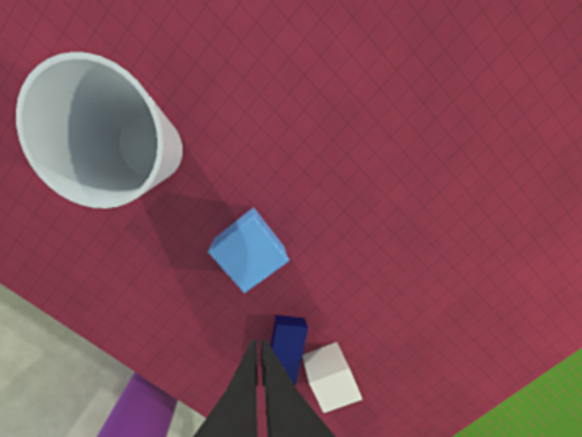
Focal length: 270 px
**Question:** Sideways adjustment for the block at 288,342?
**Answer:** From here, 3.5 centimeters to the right.

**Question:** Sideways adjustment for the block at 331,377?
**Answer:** From here, 7.4 centimeters to the right.

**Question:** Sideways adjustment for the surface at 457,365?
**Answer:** From here, 23.7 centimeters to the right.

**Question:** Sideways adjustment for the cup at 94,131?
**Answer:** From here, 12.3 centimeters to the left.

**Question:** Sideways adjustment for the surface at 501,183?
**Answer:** From here, 23.3 centimeters to the right.

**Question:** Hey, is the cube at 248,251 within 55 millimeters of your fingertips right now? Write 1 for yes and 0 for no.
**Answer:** 0

